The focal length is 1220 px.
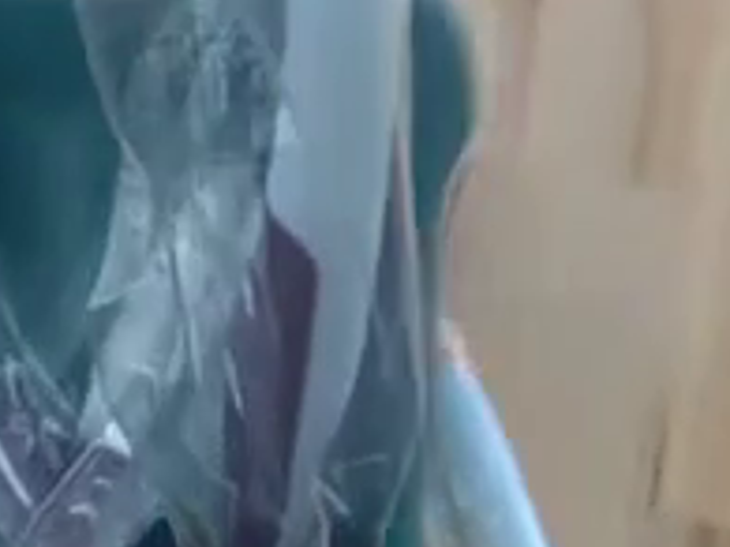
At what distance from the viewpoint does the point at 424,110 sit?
0.178 metres

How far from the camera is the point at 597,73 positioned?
0.252m

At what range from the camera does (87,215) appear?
23.8 centimetres

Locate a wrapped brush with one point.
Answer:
(331, 106)

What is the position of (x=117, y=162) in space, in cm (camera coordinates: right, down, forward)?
(-5.0, -2.2, 23.9)

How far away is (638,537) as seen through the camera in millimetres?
243

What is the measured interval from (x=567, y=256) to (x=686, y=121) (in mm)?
34

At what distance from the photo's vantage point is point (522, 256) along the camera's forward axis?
0.248 m

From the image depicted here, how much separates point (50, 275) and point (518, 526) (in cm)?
10.2

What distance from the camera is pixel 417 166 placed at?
0.604 feet

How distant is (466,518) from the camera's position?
230mm

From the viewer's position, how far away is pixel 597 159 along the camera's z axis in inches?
9.84

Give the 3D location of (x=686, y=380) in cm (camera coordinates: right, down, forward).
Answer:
(6.0, 2.1, 24.6)
